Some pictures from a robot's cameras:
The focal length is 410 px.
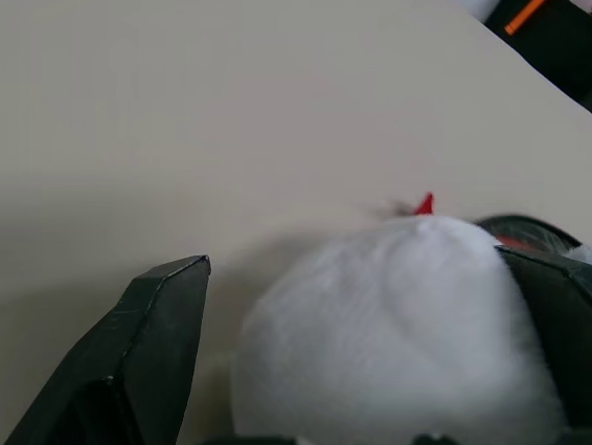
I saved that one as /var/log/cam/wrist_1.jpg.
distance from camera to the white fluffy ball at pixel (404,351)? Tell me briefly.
About 7.4 cm from the camera.
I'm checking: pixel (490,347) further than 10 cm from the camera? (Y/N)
N
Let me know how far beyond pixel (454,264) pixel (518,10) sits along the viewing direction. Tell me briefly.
Pixel (518,10) is farther by 87.3 cm.
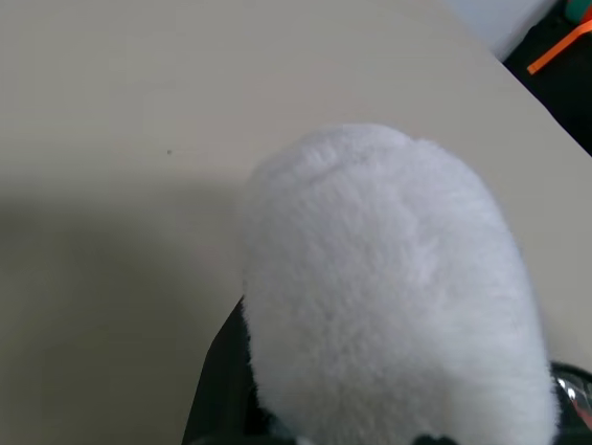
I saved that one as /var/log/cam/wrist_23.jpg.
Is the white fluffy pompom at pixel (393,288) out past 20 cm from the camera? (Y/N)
N
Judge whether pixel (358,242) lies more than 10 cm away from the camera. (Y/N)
N
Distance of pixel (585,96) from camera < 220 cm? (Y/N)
Y
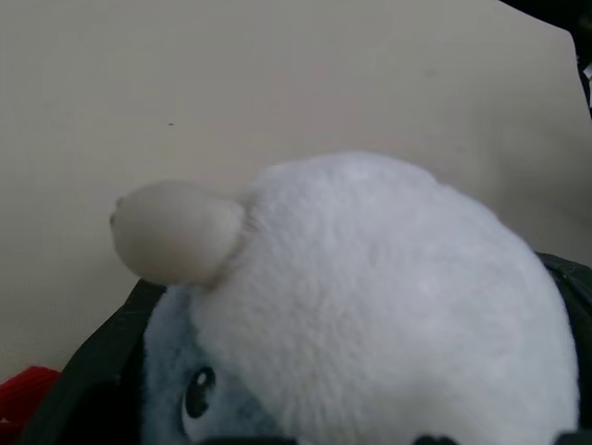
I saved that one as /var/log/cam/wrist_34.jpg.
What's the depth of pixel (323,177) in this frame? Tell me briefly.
Approximately 6.6 cm.
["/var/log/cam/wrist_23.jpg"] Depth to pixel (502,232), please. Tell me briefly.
I'd estimate 7.4 cm.
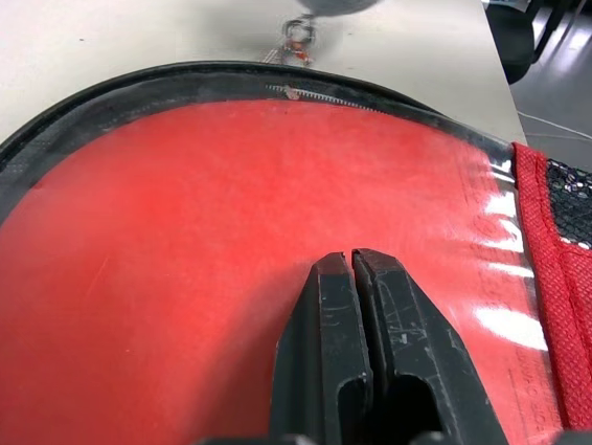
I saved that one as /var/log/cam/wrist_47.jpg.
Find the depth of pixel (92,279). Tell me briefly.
Around 10.3 cm.
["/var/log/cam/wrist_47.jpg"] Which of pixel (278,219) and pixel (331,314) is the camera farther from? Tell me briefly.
The more distant is pixel (278,219).
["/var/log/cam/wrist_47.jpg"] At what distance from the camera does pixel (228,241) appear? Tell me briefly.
11.3 cm.
